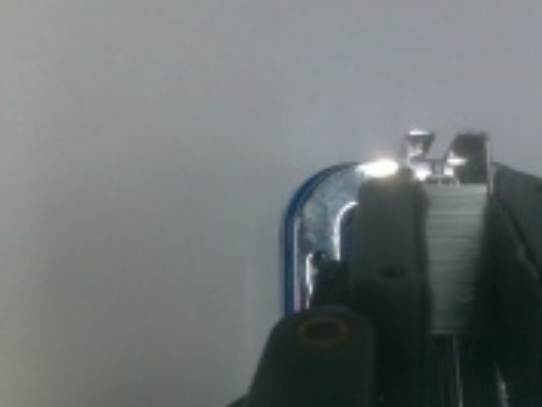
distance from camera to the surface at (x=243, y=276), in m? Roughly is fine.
0.15 m or so.
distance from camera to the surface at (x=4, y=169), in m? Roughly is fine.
0.16 m or so.
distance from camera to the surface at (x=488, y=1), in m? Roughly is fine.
0.16 m or so.
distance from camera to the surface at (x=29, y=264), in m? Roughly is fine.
0.15 m or so.
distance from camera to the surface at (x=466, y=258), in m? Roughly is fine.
0.09 m or so.
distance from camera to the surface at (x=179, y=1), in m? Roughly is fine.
0.17 m or so.
